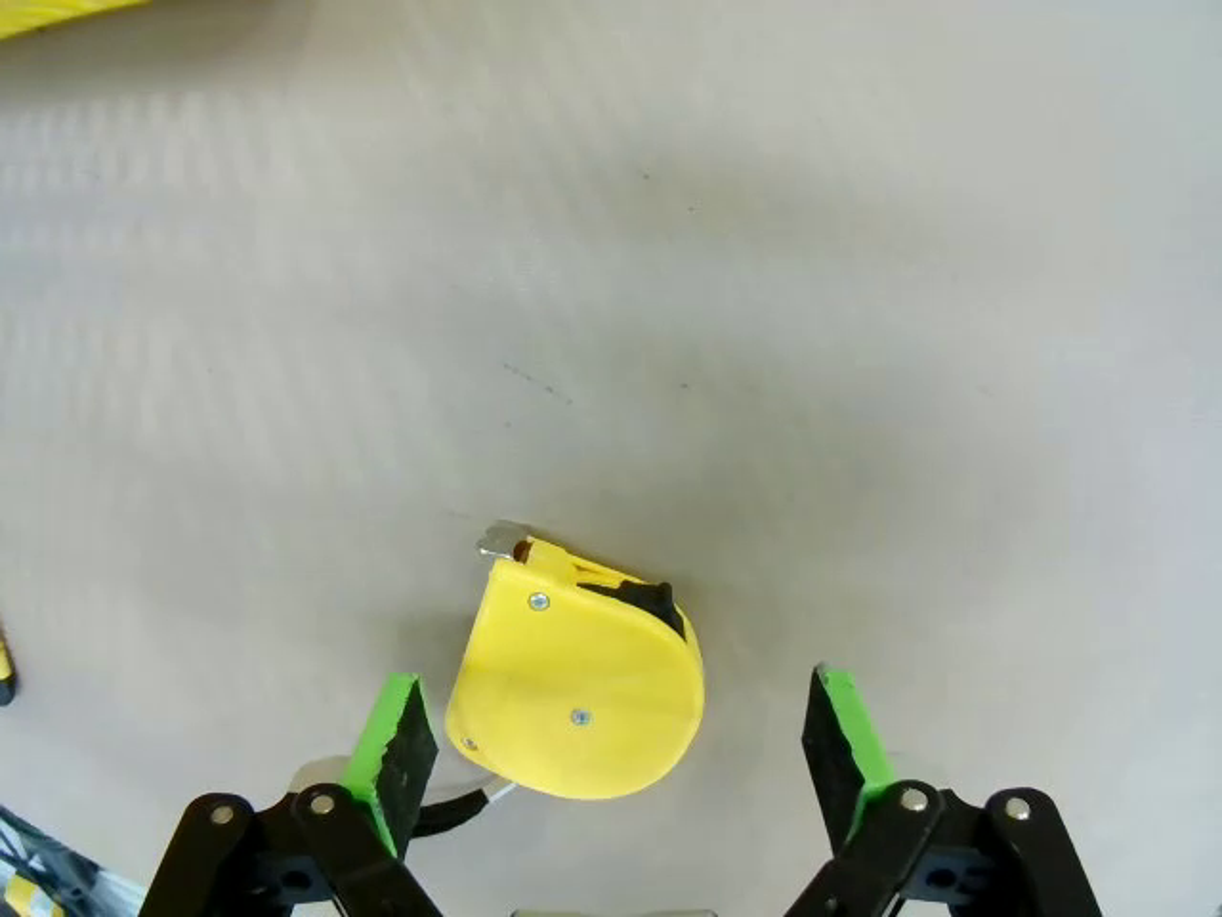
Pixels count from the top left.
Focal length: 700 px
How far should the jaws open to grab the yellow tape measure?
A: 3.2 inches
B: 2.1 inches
B
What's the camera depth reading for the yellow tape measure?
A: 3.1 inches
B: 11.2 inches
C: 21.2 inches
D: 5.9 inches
D
